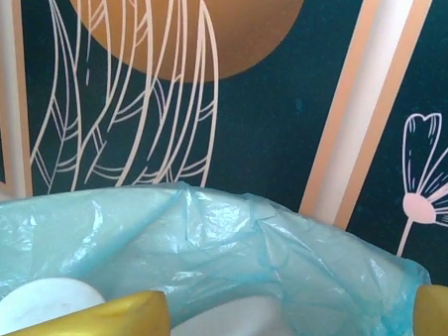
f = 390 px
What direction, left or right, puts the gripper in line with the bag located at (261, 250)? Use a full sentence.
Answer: Relative to the gripper, the bag located at (261, 250) is on the left.
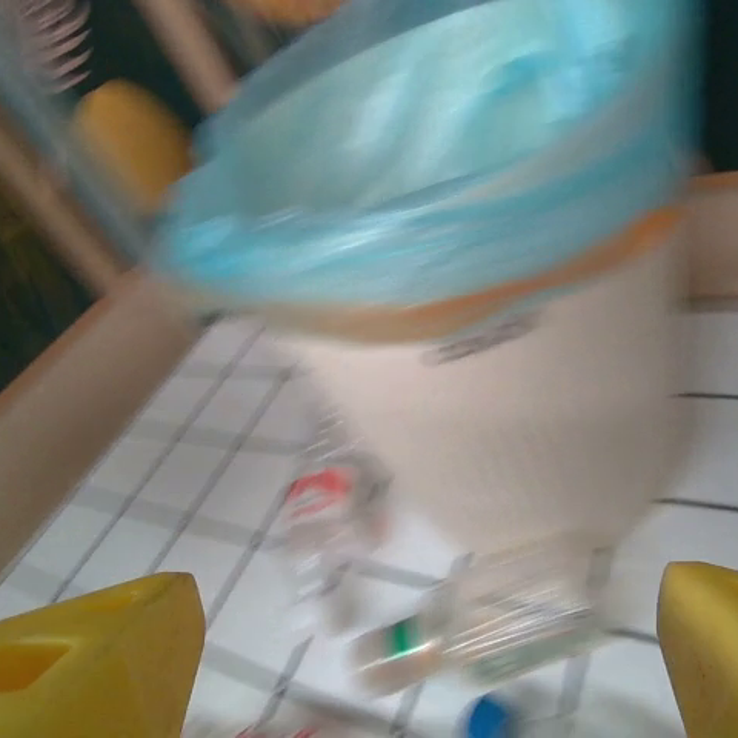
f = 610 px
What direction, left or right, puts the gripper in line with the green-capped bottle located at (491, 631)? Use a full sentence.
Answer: Relative to the gripper, the green-capped bottle located at (491, 631) is on the right.
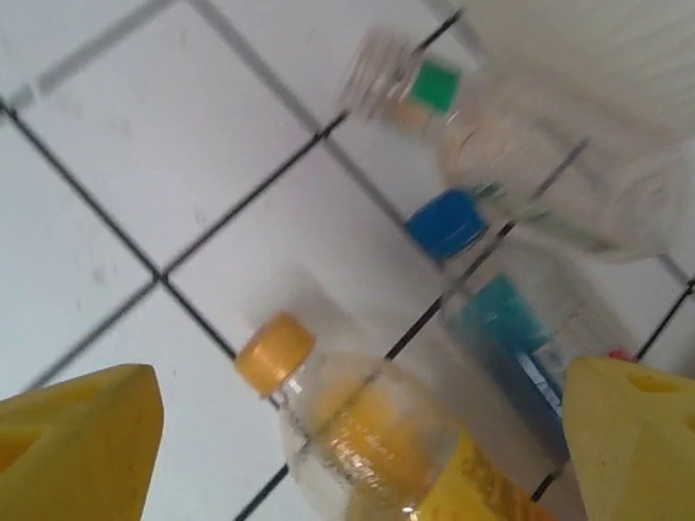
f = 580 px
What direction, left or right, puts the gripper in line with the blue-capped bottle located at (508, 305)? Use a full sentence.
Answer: Relative to the gripper, the blue-capped bottle located at (508, 305) is on the right.
